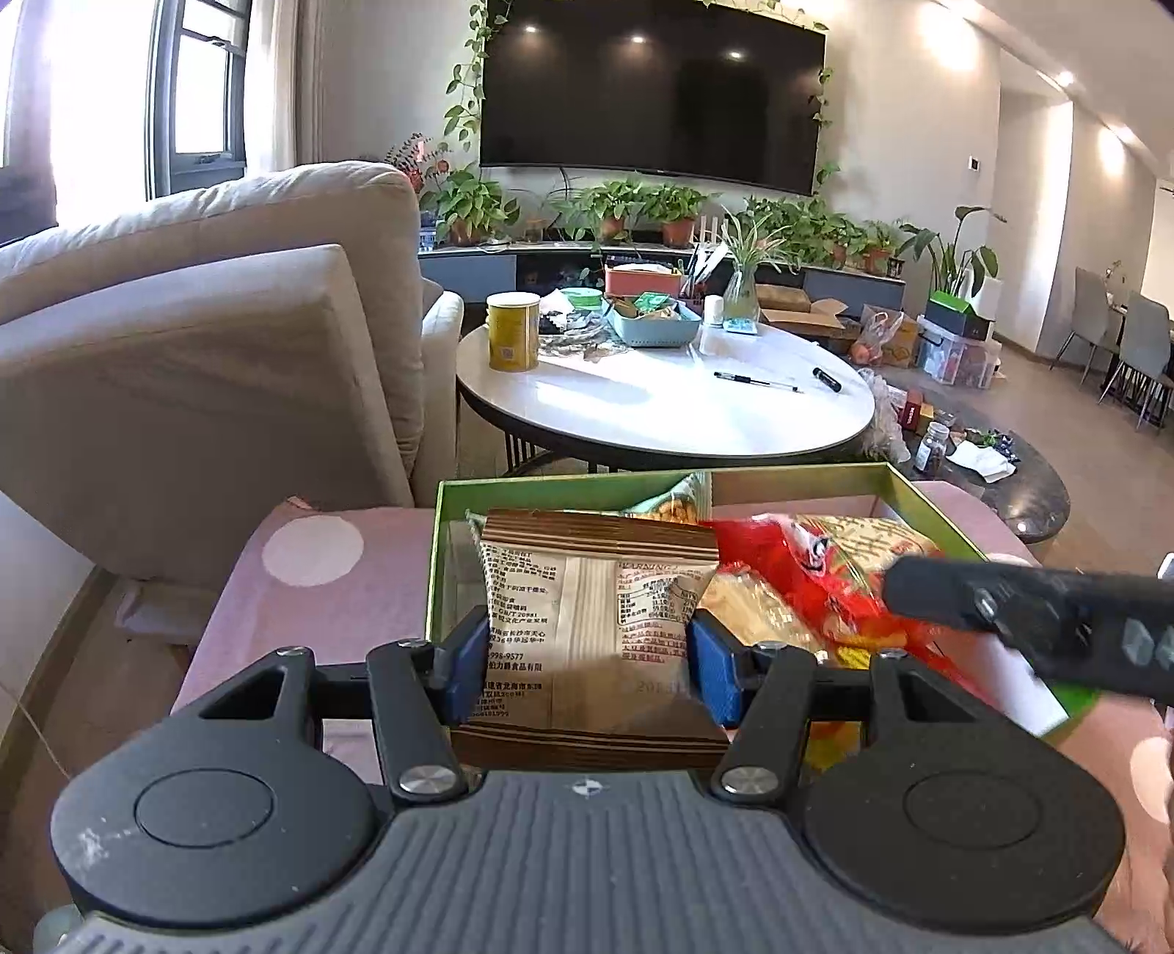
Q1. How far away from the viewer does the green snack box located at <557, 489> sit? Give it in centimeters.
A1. 27.5

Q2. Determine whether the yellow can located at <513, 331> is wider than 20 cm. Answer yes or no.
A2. no

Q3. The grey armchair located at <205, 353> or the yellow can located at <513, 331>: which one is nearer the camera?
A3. grey armchair

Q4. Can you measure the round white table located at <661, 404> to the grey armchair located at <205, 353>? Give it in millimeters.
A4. 603

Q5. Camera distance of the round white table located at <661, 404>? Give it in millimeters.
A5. 784

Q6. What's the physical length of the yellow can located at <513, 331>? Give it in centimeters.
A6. 13.2

